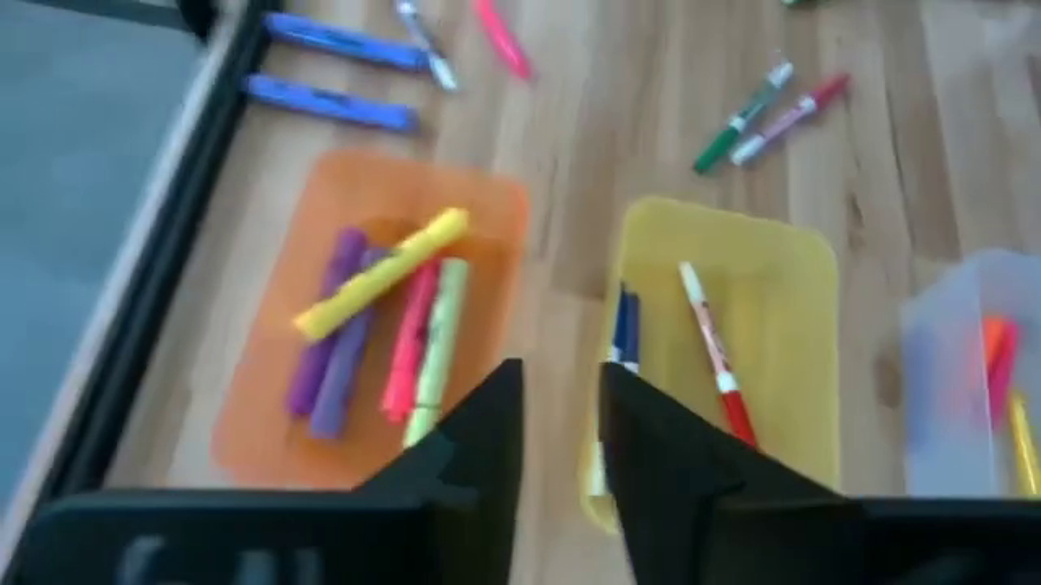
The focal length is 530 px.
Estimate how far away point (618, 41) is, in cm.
43.5
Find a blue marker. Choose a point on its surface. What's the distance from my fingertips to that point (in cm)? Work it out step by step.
Where the fingertips would meet: pixel (573, 390), depth ≈ 11.0 cm
Blue marker: pixel (319, 103), depth ≈ 37.5 cm
Forward = object depth − fingertip depth = 37.5 − 11.0 = 26.5 cm
Right of the fingertips ≈ -15.6 cm
Down from the fingertips ≈ -15.9 cm
Total distance = √(forward² + right² + down²) = √(26.5² + (-15.6)² + (-15.9)²) = 34.6 cm
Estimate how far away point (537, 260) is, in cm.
36.1
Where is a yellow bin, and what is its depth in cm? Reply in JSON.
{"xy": [765, 260], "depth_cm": 34.0}
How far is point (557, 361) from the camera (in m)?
0.338
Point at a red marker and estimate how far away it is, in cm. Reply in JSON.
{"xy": [822, 96], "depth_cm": 42.4}
